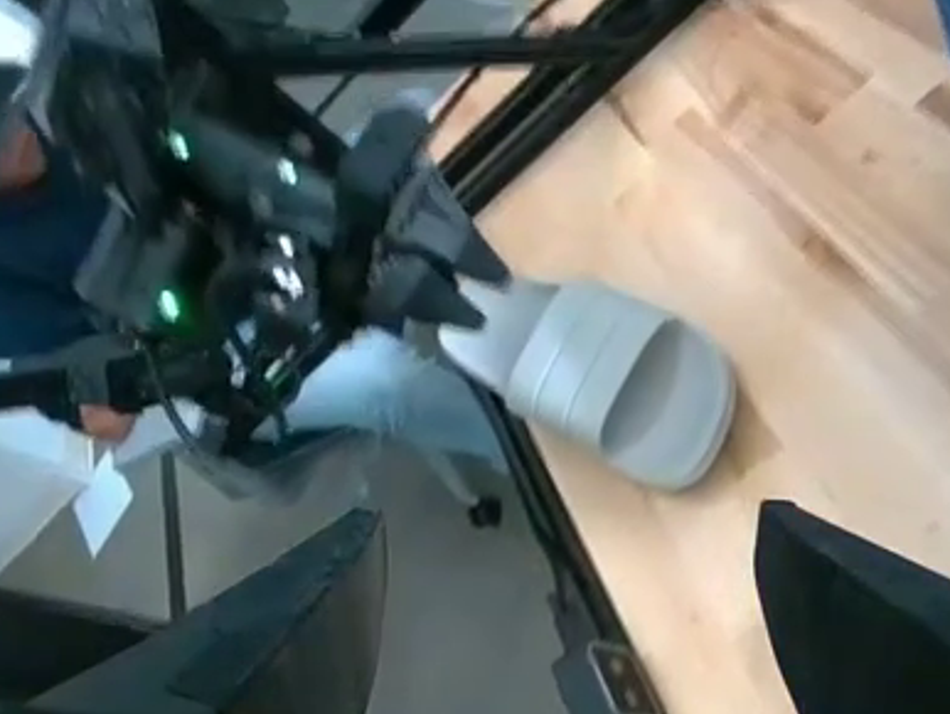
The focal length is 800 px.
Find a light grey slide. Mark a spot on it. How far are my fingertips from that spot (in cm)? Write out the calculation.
Where the fingertips would meet: at (583, 536), depth: about 10.9 cm
Light grey slide: at (601, 370), depth: about 47.3 cm
Forward = object depth - fingertip depth = 47.3 - 10.9 = 36.4 cm
Right of the fingertips: about 4.6 cm
Down from the fingertips: about -3.6 cm
Distance = sqrt(forward^2 + right^2 + down^2) = sqrt(36.4^2 + 4.6^2 + (-3.6)^2) = 36.9 cm
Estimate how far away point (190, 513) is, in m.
2.486
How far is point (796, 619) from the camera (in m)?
0.093
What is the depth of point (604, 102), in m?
0.651
